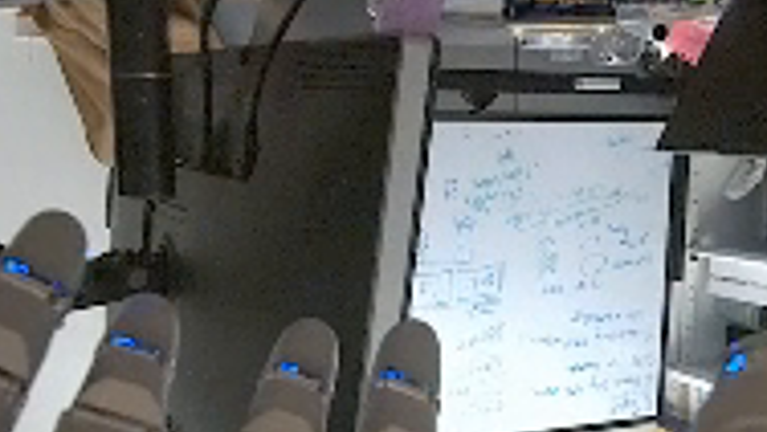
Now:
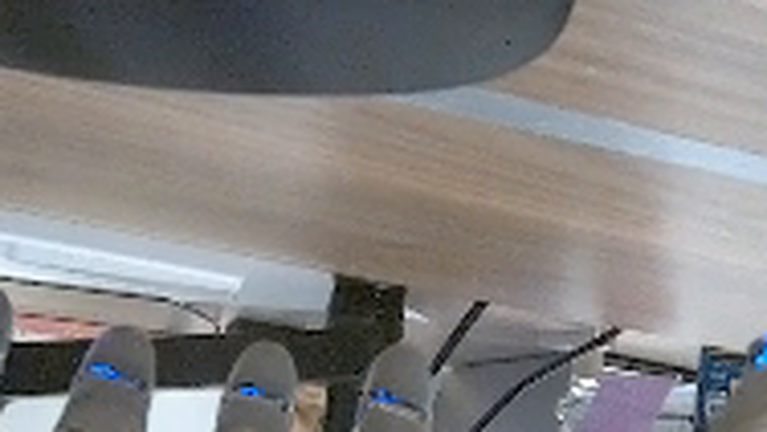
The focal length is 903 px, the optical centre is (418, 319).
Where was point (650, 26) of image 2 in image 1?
out of view
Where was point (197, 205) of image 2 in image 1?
out of view
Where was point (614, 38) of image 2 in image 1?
out of view
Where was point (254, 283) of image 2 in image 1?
out of view
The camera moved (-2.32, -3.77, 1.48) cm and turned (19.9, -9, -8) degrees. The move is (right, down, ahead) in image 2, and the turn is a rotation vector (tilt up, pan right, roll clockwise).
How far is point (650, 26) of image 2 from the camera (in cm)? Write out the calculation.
Match in image 1: out of view, so can't triangulate
Estimated depth ≈ 18.9 cm
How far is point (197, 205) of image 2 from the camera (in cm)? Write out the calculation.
Match in image 1: out of view, so can't triangulate
Estimated depth ≈ 39.0 cm
